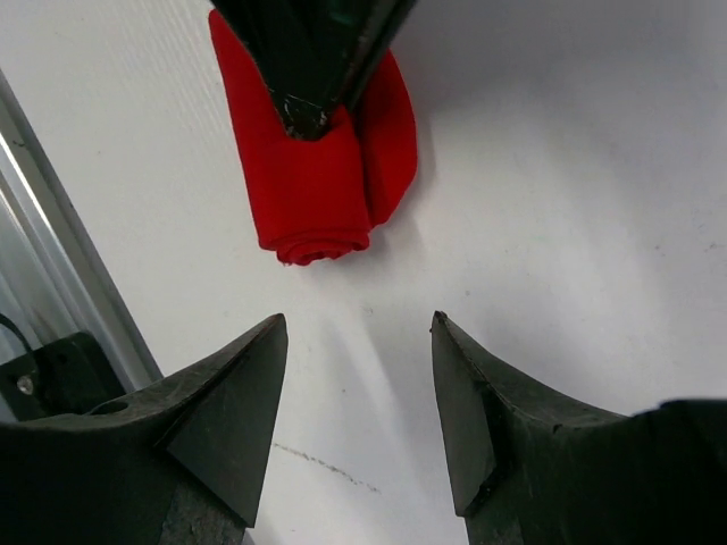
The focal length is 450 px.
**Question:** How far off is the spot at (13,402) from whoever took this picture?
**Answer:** 25.3 cm

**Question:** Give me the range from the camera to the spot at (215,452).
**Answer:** 8.5 cm

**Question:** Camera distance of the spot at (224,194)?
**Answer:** 19.7 cm

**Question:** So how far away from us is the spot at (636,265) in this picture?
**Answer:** 16.4 cm

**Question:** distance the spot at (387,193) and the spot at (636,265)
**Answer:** 9.6 cm

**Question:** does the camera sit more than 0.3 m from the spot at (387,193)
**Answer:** No

